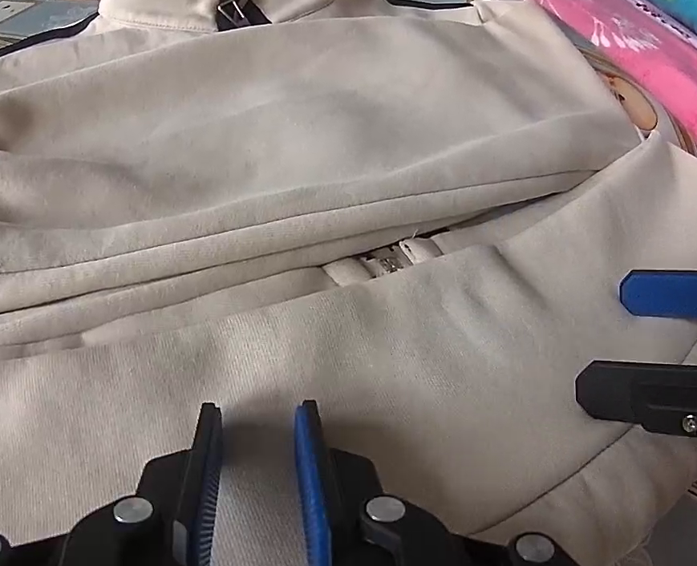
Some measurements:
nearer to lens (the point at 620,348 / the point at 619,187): point at 620,348
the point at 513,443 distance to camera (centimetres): 13.2
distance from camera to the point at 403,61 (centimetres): 25.9
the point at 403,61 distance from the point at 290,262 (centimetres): 16.3
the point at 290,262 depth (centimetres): 15.9
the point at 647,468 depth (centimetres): 13.4
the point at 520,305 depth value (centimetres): 16.5
